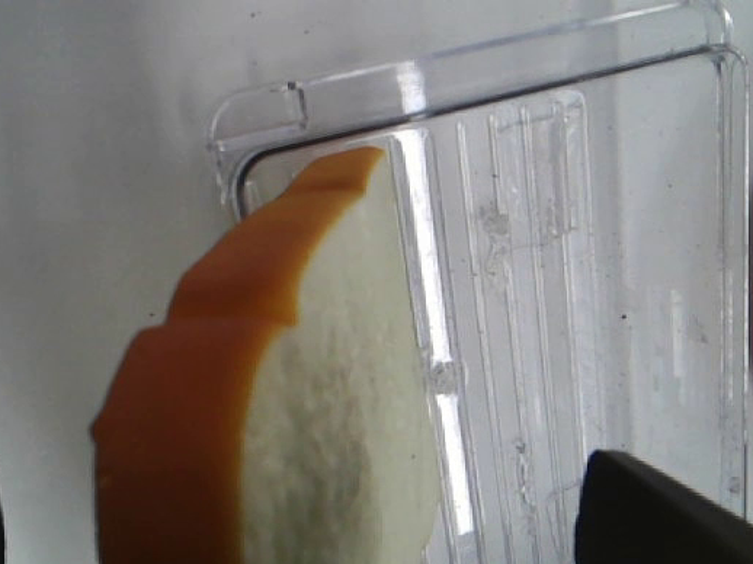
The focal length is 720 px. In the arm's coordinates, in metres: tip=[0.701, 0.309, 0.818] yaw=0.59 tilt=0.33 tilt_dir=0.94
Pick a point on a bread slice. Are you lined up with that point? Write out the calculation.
Bread slice: pixel (268, 458)
Going straight down, the gripper lands at: (289, 505)
Offset right in the image: about -0.012 m
Offset up in the image: about 0.021 m
Image right, in the arm's axes = (cos(yaw), sin(yaw)) = (cos(0.59), sin(0.59)) = (0.831, 0.556)
Image up, in the arm's axes = (-sin(yaw), cos(yaw)) = (-0.556, 0.831)
Move = offset right * image right + offset up * image up = -0.012 * (0.831, 0.556) + 0.021 * (-0.556, 0.831) = (-0.022, 0.011) m
Goal = tip + move = (0.701, 0.309) + (-0.022, 0.011) = (0.679, 0.320) m
Length of the move = sqrt((-0.022)^2 + 0.011^2) = 0.025 m
Lined up (within 0.02 m)? 0.025 >= 0.02, so no
